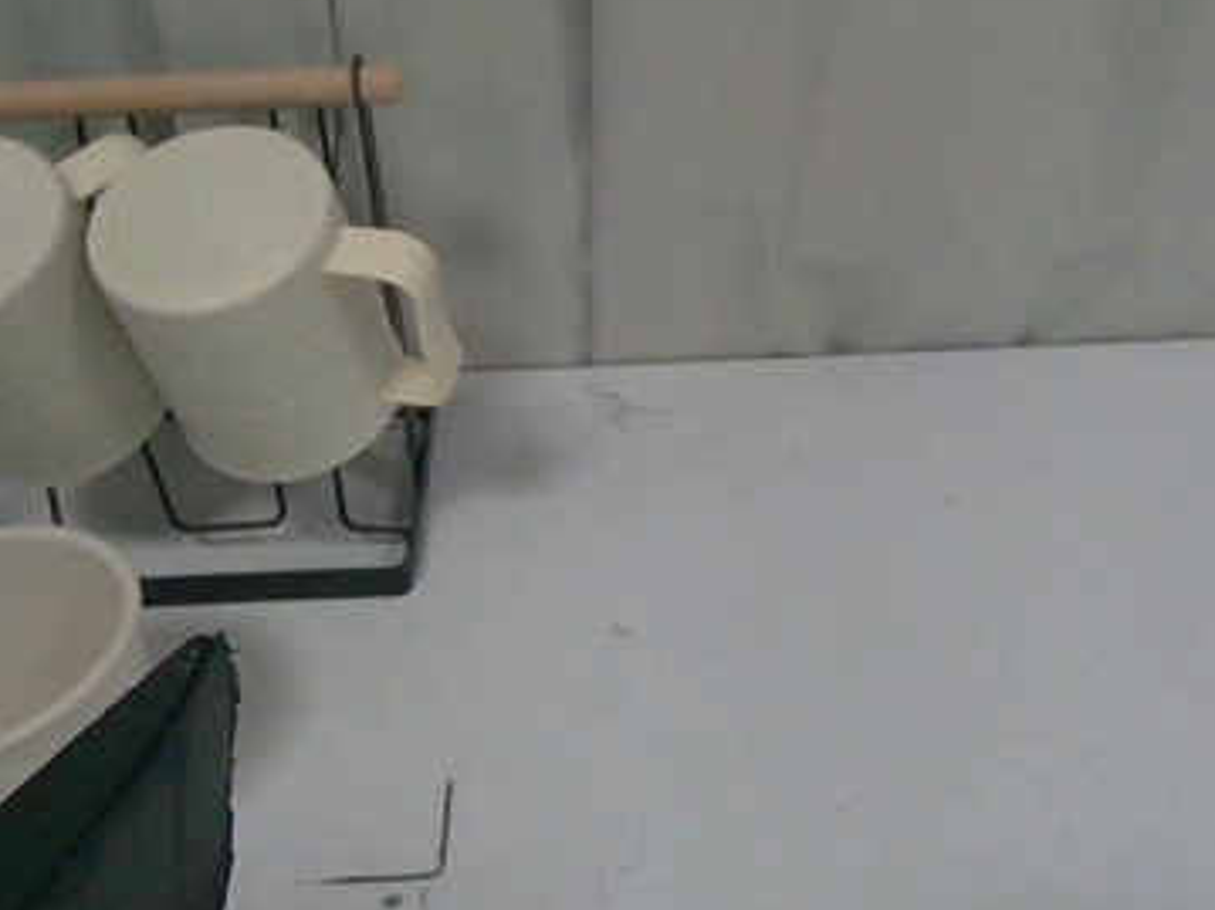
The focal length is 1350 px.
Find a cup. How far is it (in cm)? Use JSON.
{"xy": [238, 275], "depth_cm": 39.3}
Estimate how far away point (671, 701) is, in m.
0.446
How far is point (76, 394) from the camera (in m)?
0.425
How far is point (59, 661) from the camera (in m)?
0.400
